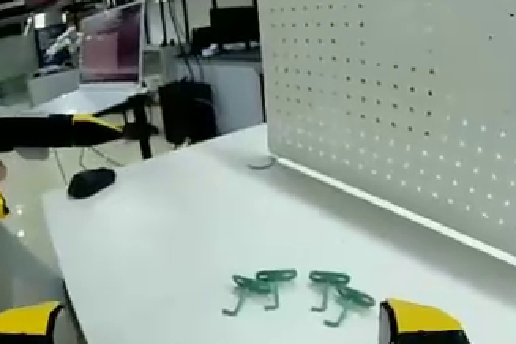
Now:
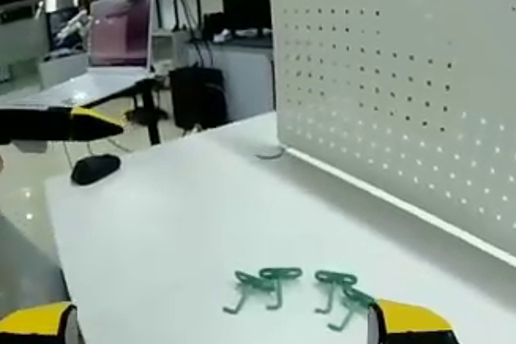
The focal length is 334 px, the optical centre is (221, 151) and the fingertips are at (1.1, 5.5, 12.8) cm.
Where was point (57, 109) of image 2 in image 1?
[58, 116]
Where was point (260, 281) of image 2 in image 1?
[257, 284]
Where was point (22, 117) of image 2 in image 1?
[25, 124]
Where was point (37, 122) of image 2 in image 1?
[39, 129]
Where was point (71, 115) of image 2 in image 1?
[73, 122]
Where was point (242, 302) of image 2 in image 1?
[240, 304]
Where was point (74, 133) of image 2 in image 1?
[76, 140]
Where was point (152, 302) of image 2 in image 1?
[152, 309]
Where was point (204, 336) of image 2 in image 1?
[204, 339]
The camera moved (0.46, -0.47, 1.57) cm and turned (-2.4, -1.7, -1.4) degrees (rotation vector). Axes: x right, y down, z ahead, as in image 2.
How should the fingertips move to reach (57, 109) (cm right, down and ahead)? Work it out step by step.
Same point in image 1: (58, 116)
Lens distortion: too large to triangulate
Estimated depth ≈ 25.8 cm
Right of the camera ≈ -13.9 cm
Down from the camera ≈ -3.6 cm
From the fingertips = (right, down, depth) - fingertips = (-13.9, -3.6, 25.8) - (1.1, 5.5, 12.8) = (-15.0, -9.1, 13.0) cm
If I closed now, would that point be between the fingertips? no
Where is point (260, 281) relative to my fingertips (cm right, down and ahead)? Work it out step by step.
Same point in image 1: (257, 284)
Lens distortion: too large to triangulate
Estimated depth ≈ 31.3 cm
Right of the camera ≈ 3.9 cm
Down from the camera ≈ 12.9 cm
From the fingertips = (right, down, depth) - fingertips = (3.9, 12.9, 31.3) - (1.1, 5.5, 12.8) = (2.8, 7.4, 18.5) cm
If I closed now, would that point be between the fingertips? no
